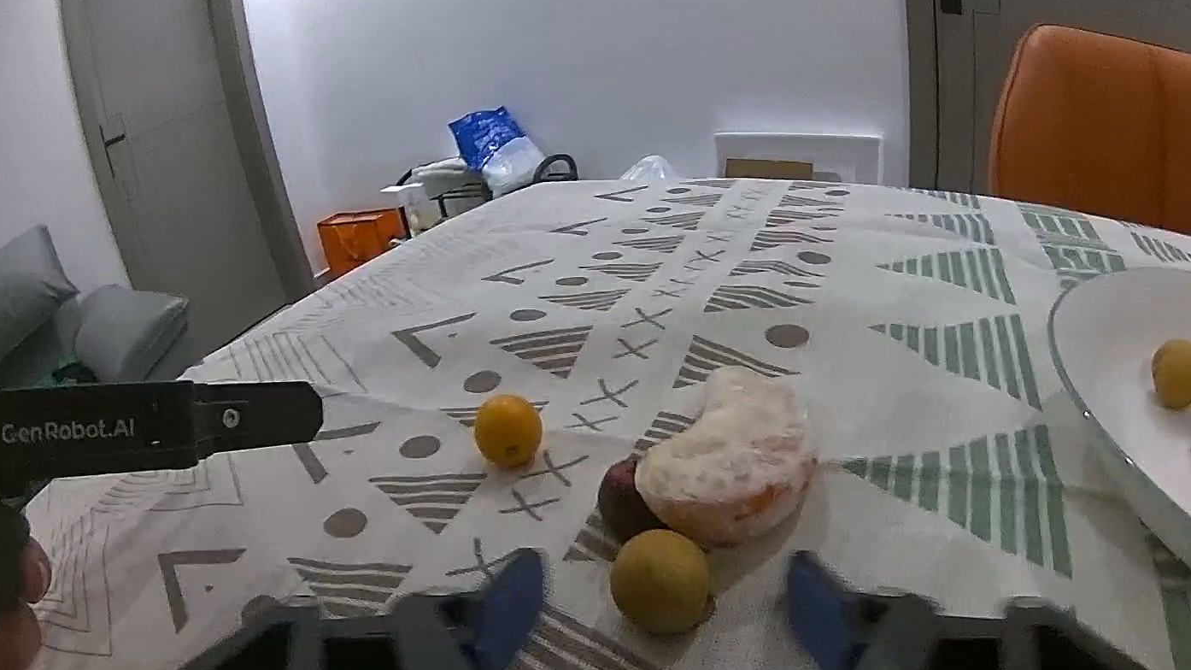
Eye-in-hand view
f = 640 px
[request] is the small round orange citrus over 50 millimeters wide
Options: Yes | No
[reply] No
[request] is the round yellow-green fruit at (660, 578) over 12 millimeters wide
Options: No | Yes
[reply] Yes
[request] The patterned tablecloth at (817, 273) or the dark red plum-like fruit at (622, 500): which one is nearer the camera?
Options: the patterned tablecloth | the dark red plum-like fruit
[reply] the dark red plum-like fruit
